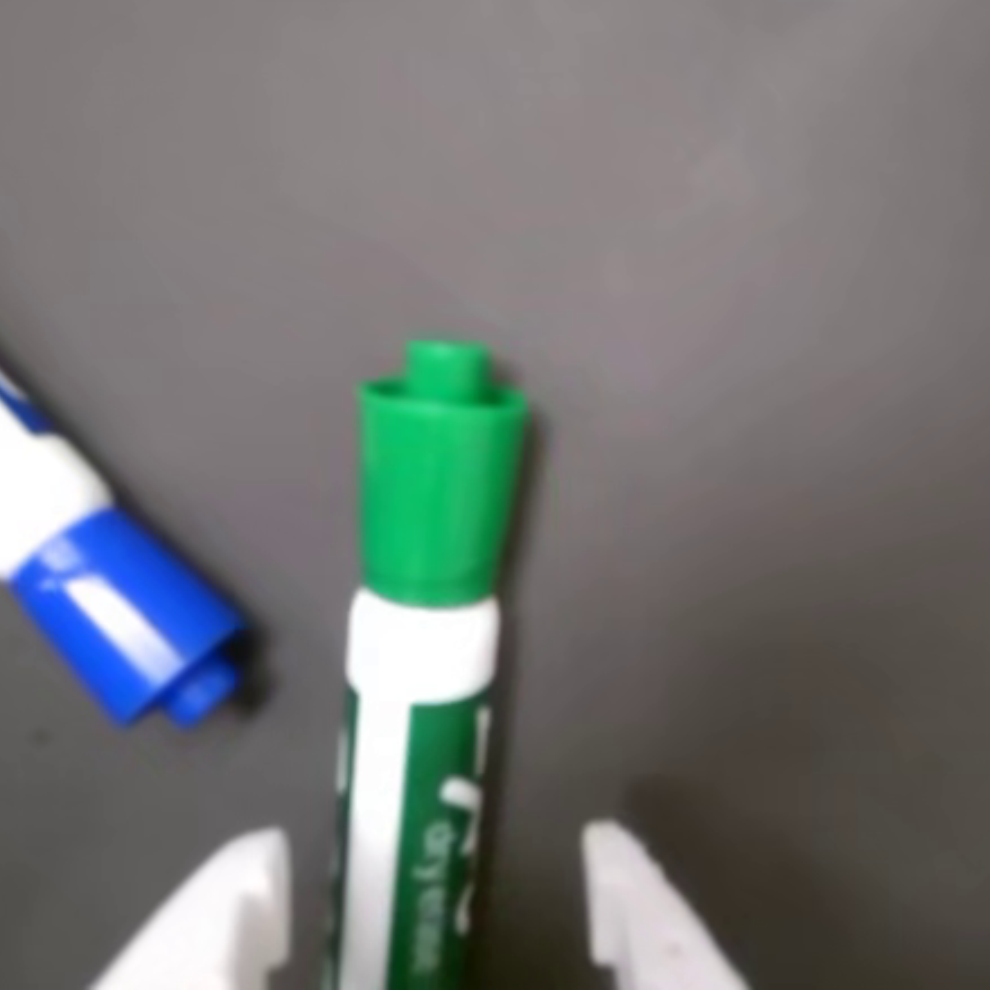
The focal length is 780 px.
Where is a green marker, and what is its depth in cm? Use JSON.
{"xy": [445, 427], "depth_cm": 8.1}
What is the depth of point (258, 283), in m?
0.104
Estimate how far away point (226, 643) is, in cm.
11.7
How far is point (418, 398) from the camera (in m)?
0.086
